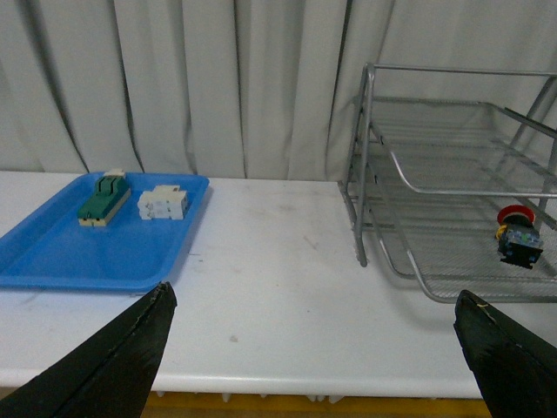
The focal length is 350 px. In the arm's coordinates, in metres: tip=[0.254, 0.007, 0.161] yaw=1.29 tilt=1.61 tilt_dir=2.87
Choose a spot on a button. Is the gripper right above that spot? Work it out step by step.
Button: at (520, 236)
Going straight down, the gripper lands: below the picture
Error right in the picture ≈ 0.257 m
Error up in the picture ≈ 0.241 m
Picture right, in the arm's axes = (cos(yaw), sin(yaw)) = (cos(1.29), sin(1.29)) = (0.277, 0.961)
Picture up, in the arm's axes = (-sin(yaw), cos(yaw)) = (-0.961, 0.277)
Move = error right · picture right + error up · picture up = 0.257 · (0.277, 0.961) + 0.241 · (-0.961, 0.277) = (-0.160, 0.314) m
Target = tip + move = (0.254, 0.007) + (-0.160, 0.314) = (0.094, 0.321) m
Distance to move = √((-0.160)² + 0.314²) = 0.352 m
Lined up (within 0.02 m)? 0.352 ≥ 0.02, so no
